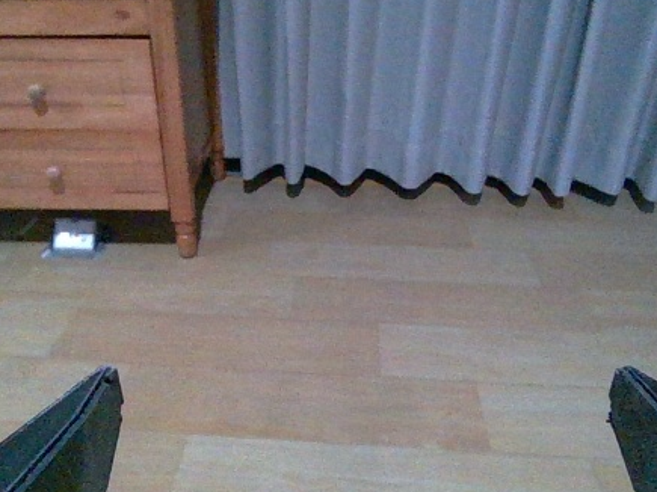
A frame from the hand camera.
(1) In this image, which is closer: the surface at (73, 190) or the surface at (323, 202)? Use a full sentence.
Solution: Comparing the surface at (73, 190) and the surface at (323, 202), the smaller distance from the camera belongs to the surface at (73, 190).
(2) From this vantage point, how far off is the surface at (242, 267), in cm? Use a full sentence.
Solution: The camera sees the surface at (242, 267) at a depth of 112.7 cm.
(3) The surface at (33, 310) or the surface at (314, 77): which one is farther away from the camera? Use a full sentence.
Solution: Between the surface at (314, 77) and the surface at (33, 310), the one that lies farther from the camera is the surface at (314, 77).
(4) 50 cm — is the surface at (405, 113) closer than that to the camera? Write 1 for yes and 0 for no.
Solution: 0
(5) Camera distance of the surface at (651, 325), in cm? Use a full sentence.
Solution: The estimated depth of the surface at (651, 325) from the camera is 101.9 cm.
